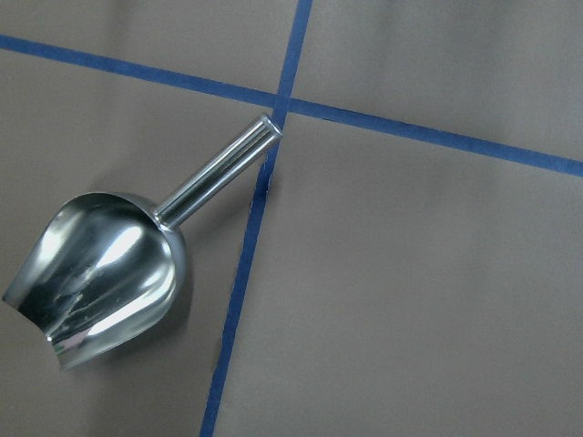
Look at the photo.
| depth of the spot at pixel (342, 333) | 31 cm |
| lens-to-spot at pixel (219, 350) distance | 31 cm |
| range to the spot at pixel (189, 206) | 26 cm |
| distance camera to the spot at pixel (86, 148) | 31 cm |
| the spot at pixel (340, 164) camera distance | 30 cm |
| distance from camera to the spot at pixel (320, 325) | 31 cm |
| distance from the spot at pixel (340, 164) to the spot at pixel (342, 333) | 12 cm |
